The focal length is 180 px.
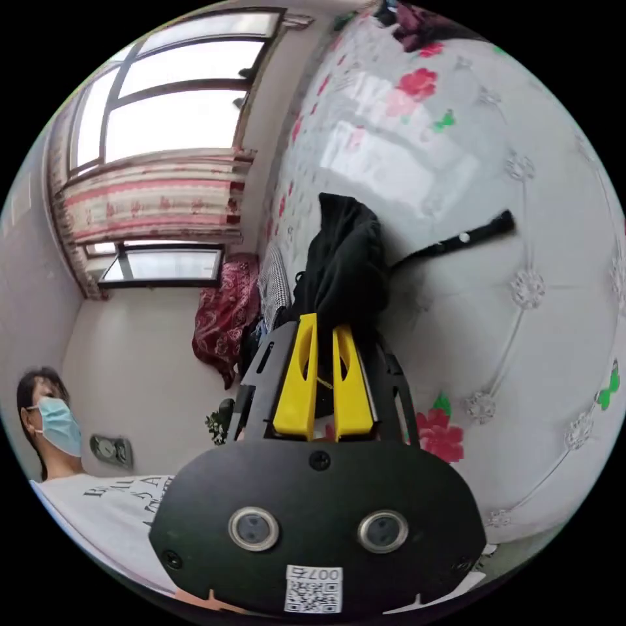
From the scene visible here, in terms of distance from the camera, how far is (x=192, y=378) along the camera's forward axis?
1555 millimetres

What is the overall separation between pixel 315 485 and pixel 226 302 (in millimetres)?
1789

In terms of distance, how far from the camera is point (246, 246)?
186.7 centimetres

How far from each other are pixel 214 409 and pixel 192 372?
1.460 feet

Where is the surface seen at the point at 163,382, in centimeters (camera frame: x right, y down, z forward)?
(-150.7, 62.2, 141.6)

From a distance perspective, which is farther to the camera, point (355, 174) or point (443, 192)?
point (355, 174)

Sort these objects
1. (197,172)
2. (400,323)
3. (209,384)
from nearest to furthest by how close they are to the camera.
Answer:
(400,323) → (197,172) → (209,384)

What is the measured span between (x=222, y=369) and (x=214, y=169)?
1.840m

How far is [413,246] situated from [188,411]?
6.572 ft

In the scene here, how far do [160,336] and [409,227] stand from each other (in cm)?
234.0

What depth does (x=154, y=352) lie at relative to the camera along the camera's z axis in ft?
4.979

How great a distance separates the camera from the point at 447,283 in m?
0.168

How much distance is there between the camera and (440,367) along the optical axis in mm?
173

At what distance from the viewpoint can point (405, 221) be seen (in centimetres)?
21.7

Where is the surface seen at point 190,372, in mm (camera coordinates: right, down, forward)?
(-1252, 523, 1579)

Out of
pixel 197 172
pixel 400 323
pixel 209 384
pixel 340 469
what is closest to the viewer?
pixel 340 469

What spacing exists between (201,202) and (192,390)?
1.788 meters

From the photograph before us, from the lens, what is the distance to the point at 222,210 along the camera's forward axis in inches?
56.03

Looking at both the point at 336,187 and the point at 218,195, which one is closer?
the point at 336,187

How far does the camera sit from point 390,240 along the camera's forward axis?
245mm

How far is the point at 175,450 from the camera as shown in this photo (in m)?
1.111

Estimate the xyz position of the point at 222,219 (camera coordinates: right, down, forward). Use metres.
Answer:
(-0.877, -0.975, 1.484)

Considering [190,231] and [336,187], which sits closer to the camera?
[336,187]
